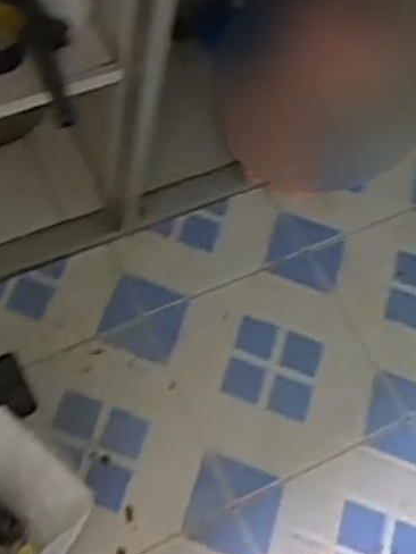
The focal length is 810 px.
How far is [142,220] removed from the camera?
4.466ft

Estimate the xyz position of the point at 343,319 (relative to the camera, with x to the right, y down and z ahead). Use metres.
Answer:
(0.217, 0.064, 1.354)

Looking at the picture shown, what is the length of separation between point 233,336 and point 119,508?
308 millimetres

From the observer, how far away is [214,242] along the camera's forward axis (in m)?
1.37

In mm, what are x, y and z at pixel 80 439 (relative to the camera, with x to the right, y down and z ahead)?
(-187, 230, 1202)

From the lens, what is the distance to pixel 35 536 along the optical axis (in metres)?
1.00

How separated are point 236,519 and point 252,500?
0.04 meters

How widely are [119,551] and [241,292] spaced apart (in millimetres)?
430

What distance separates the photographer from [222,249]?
1.37m

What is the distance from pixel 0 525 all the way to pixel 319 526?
441 mm

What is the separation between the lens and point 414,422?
130.1 cm

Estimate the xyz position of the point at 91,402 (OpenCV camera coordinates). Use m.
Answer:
(-0.173, 0.181, 1.221)

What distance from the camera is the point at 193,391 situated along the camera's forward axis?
125.7 centimetres

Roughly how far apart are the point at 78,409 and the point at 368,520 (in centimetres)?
43.5

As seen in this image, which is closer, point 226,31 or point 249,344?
point 249,344

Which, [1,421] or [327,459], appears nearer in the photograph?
[1,421]

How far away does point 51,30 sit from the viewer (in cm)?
100.6

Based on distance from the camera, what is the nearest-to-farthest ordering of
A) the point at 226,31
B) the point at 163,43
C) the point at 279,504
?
the point at 279,504, the point at 163,43, the point at 226,31

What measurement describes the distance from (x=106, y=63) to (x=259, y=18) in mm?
628

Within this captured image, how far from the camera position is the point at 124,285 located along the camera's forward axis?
1293 mm

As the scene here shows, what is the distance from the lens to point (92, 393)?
1224 millimetres

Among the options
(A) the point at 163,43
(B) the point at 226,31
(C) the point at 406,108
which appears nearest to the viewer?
(A) the point at 163,43

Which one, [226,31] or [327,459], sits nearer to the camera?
[327,459]
